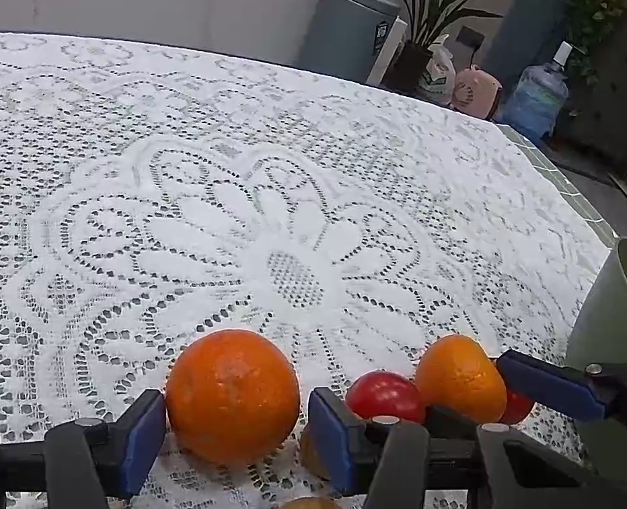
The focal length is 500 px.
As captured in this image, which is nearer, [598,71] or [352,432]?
[352,432]

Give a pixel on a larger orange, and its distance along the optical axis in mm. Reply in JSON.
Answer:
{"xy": [233, 395], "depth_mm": 134}

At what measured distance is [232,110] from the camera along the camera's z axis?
0.36m

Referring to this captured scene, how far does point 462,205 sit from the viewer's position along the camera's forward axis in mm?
404

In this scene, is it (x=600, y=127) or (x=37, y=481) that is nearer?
(x=37, y=481)

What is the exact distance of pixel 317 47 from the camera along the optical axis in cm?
158.2

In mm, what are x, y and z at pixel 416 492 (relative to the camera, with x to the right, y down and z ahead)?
(18, 39, 76)

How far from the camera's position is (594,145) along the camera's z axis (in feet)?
9.06

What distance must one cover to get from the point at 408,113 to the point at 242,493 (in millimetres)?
458

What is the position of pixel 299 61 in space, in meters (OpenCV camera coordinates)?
(-0.032, -0.675, 1.670)

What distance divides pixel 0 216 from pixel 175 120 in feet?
0.50

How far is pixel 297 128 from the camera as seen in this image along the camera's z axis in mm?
383

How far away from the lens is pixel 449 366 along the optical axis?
0.20 m

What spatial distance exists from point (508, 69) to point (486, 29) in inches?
11.86

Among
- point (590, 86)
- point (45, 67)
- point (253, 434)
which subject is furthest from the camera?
point (590, 86)

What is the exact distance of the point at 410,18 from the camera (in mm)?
1942

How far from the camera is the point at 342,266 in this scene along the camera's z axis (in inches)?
10.76

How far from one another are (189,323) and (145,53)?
11.52 inches
